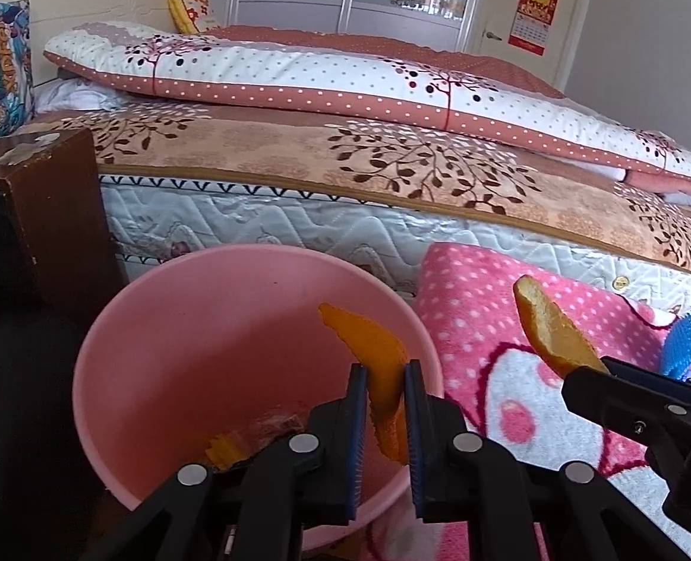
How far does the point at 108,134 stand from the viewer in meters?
0.535

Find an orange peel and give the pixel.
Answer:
(378, 369)

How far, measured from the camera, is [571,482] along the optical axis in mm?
57

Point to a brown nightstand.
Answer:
[27, 221]

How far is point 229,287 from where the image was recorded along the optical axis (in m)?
0.288

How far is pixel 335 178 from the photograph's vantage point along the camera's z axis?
497 mm

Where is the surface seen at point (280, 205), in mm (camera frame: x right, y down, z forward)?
(-99, -113, 538)

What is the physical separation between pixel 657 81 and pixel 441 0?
5.418 feet

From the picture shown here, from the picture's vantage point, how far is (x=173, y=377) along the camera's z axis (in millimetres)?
265

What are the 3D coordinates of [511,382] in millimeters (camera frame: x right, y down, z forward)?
(119, 75, 239)

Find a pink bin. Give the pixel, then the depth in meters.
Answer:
(146, 339), 0.240 meters

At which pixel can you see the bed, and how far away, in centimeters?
(384, 173), 51.8 centimeters

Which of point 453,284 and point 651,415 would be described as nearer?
point 651,415

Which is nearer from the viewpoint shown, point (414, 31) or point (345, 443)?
point (345, 443)

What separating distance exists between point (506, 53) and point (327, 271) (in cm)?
346.3

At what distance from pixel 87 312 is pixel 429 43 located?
266.8 cm

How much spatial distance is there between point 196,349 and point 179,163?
13.21 inches

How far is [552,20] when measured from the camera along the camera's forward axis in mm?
2343

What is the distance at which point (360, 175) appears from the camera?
1.645 ft

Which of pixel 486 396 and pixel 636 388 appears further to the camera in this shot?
pixel 486 396

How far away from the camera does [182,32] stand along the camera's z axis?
1300 millimetres
